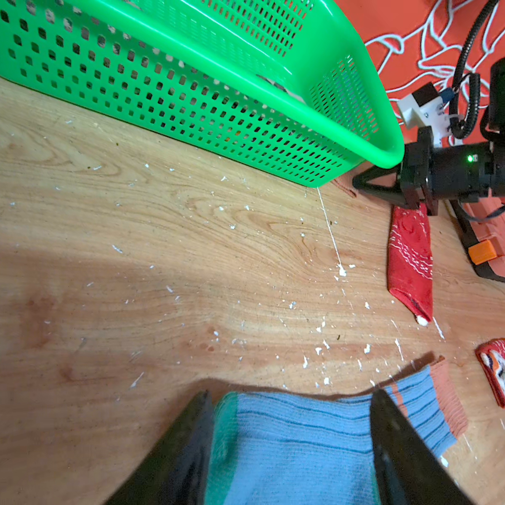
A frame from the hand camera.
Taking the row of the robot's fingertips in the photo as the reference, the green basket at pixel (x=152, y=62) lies above it.
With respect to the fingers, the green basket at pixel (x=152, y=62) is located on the left.
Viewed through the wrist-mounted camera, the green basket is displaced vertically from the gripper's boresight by 102 millimeters up.
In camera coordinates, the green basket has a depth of 166 millimeters.
